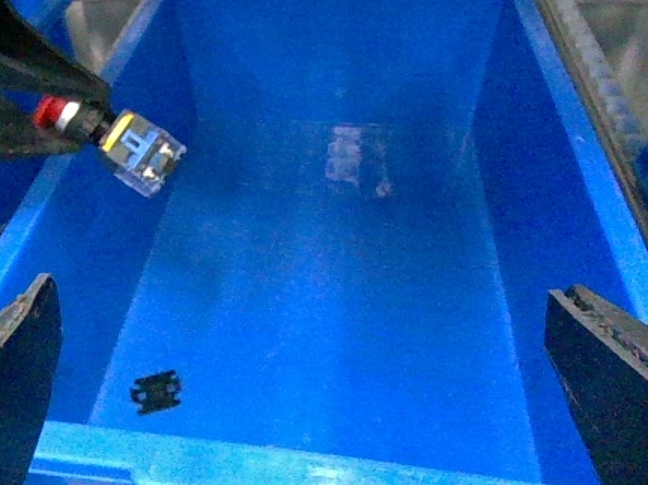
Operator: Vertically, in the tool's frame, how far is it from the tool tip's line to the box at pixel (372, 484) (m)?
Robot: 0.146 down
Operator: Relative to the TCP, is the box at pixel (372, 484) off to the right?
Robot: Yes
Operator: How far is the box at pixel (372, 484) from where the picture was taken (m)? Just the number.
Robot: 0.225
